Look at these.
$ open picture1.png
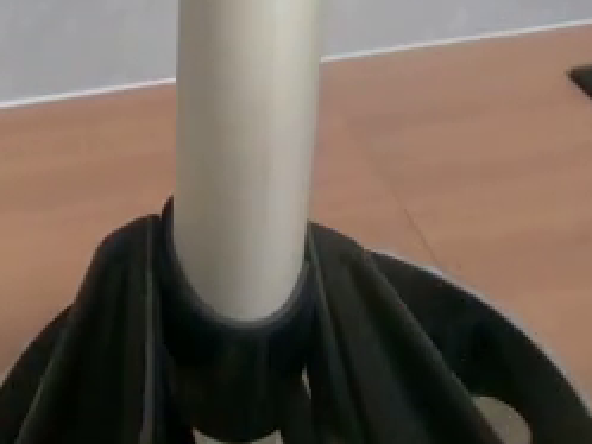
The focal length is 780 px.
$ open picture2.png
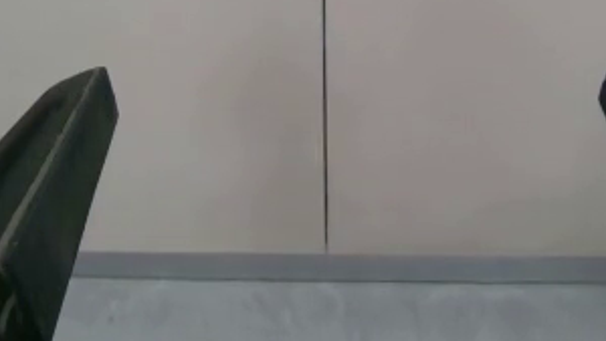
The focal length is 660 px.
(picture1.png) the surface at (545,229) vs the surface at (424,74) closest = the surface at (545,229)
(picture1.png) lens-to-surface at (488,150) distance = 24in
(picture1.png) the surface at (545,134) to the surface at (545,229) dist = 5in
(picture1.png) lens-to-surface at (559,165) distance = 24in
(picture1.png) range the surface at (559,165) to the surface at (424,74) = 6in
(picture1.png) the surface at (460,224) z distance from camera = 21in
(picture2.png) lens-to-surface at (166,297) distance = 40in
